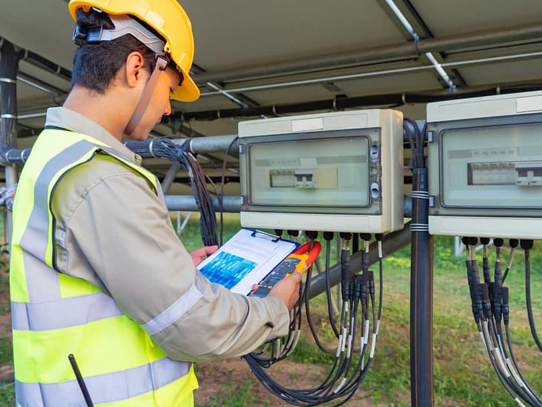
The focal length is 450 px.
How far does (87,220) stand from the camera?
0.78 m

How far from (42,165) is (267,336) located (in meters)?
0.55

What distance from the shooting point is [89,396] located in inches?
33.3

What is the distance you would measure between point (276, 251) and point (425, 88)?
6.62ft

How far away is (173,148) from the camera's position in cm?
177

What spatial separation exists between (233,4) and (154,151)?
0.82 meters

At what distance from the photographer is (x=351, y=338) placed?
134cm

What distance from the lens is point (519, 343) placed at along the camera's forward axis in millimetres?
3157

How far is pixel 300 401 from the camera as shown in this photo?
149 centimetres

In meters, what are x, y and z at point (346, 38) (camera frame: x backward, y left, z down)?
(-2.24, -0.38, -0.83)

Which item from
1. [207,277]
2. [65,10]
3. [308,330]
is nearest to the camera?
[207,277]

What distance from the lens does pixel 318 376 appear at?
275 centimetres

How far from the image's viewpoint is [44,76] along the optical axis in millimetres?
3404

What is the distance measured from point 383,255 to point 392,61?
145 cm

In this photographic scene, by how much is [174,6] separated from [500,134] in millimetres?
810

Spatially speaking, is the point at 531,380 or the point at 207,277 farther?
the point at 531,380

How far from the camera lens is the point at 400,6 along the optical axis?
1.89m

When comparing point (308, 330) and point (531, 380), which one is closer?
point (531, 380)

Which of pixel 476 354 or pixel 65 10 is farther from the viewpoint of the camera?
pixel 476 354

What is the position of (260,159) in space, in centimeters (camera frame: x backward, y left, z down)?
(-144, 3, -14)

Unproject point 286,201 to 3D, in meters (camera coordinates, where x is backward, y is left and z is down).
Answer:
(-1.39, -0.05, -0.01)

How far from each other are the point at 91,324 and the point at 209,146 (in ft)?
3.16

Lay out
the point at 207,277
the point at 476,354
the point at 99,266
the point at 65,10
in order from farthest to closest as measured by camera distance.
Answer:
the point at 476,354, the point at 65,10, the point at 207,277, the point at 99,266
